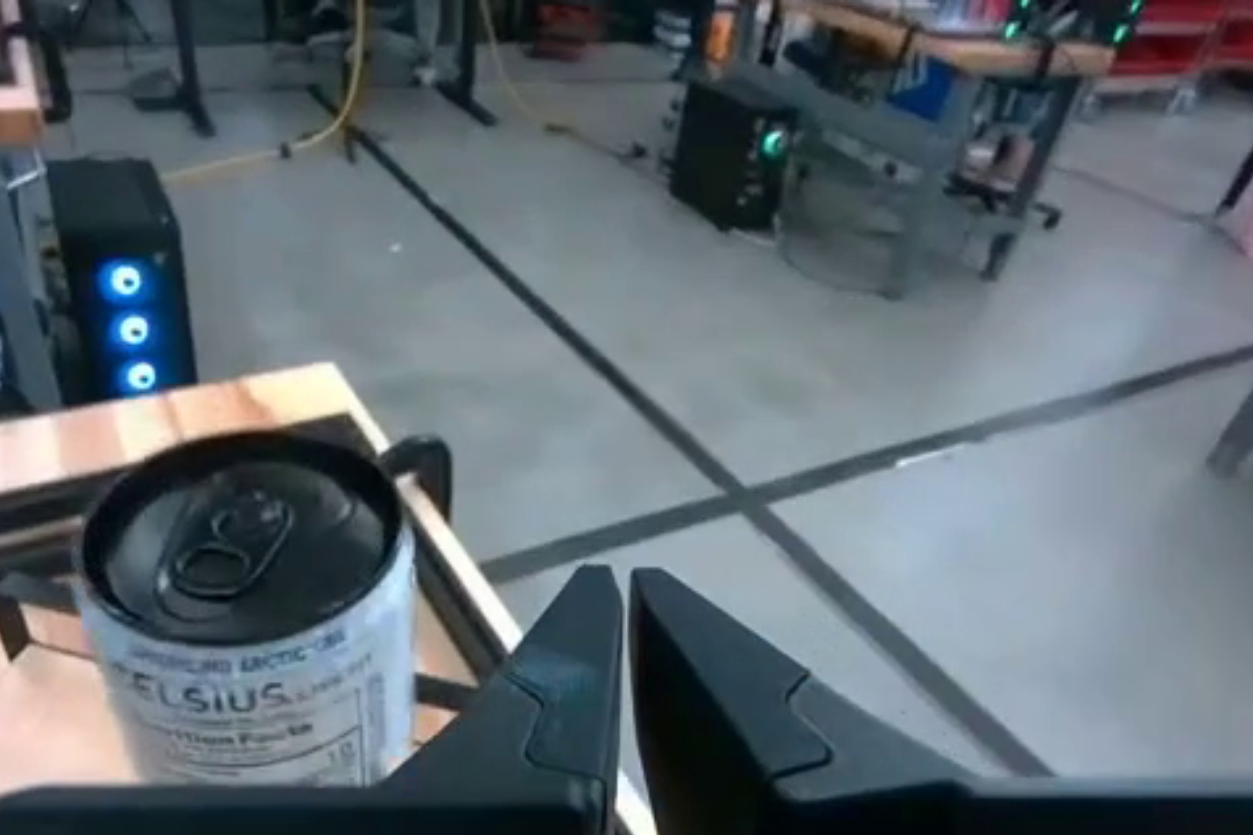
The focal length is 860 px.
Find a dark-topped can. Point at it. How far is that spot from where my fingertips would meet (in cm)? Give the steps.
Where the fingertips would meet: pixel (643, 610), depth ≈ 10.9 cm
Dark-topped can: pixel (245, 539), depth ≈ 15.1 cm
Ahead = object depth − fingertip depth = 15.1 − 10.9 = 4.2 cm
Right of the fingertips ≈ -6.6 cm
Down from the fingertips ≈ -0.5 cm
Total distance = √(ahead² + right² + down²) = √(4.2² + (-6.6)² + (-0.5)²) = 7.8 cm
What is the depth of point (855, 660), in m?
1.65
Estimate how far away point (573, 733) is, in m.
0.07
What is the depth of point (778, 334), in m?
2.75
